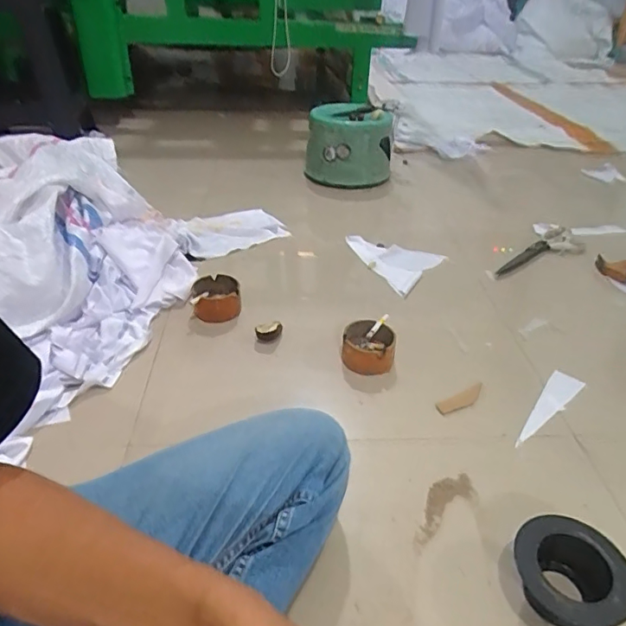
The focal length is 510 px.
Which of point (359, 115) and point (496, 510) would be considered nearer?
point (496, 510)

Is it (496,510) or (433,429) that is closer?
(496,510)

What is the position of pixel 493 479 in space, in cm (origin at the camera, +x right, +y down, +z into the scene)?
(22.5, 20.8, 63.6)

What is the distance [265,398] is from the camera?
2.480 feet

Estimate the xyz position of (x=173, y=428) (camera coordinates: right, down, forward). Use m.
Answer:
(-0.191, 0.158, 0.697)

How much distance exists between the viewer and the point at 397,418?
0.731 metres

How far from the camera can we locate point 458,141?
1.805m

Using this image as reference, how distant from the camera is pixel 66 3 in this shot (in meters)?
1.797

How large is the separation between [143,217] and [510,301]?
0.764 meters

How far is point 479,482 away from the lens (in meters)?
0.638

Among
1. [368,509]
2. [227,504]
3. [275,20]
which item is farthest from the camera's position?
[275,20]

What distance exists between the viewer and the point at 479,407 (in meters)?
0.743

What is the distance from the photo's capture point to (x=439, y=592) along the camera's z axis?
521mm

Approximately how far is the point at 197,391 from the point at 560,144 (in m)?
1.893

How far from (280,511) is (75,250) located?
62.8 cm

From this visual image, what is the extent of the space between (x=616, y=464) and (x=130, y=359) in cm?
71.2

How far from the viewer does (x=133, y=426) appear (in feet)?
2.262

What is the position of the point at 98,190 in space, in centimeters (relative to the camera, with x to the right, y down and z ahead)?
(-45.2, -25.7, 107.2)

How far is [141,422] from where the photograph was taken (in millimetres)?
701

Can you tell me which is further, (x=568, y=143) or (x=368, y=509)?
(x=568, y=143)

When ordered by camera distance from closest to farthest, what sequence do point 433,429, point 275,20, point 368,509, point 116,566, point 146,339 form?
point 116,566, point 368,509, point 433,429, point 146,339, point 275,20

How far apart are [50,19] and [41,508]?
1.672 m

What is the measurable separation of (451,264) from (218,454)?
2.541 feet
